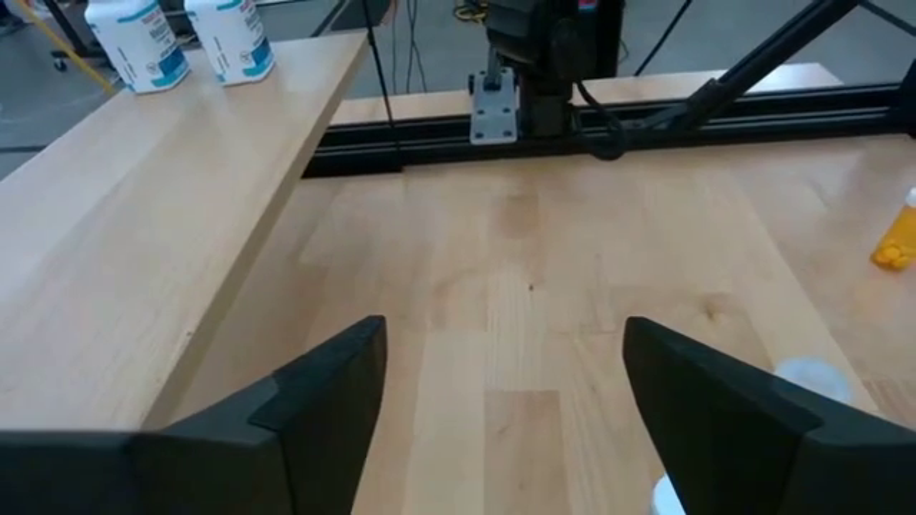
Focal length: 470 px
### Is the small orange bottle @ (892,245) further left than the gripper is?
no

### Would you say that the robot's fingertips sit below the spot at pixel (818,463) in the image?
No.

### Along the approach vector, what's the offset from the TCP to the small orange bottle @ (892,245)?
0.222 meters along the approach axis.

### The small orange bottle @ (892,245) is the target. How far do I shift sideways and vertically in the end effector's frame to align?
Go 0.302 meters to the right and 0.047 meters down.

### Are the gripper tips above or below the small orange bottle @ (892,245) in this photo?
In the photo, the gripper tips are below the small orange bottle @ (892,245).

